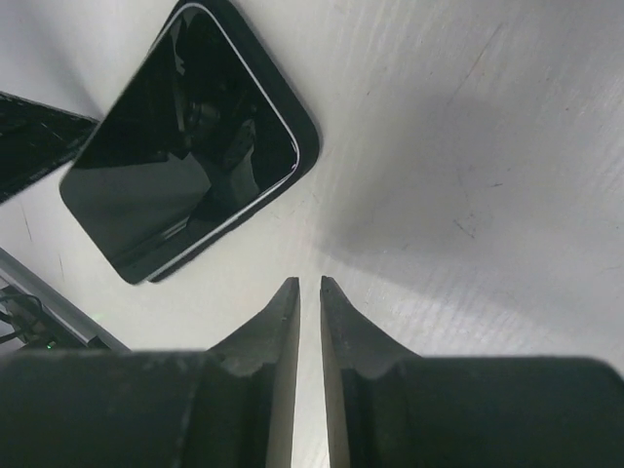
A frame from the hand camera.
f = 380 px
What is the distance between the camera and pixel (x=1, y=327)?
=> Maybe 39.4 centimeters.
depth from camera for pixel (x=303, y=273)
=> It's 17.6 centimeters away.
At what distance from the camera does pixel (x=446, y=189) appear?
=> 12.5 centimeters, roughly.
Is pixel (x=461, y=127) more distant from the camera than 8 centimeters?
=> Yep.
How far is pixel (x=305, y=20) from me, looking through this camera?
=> Looks like 12.5 centimeters.
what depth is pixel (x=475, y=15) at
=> It's roughly 10.1 centimeters from the lens.
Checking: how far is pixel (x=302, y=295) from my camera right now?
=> Somewhere near 18.2 centimeters.
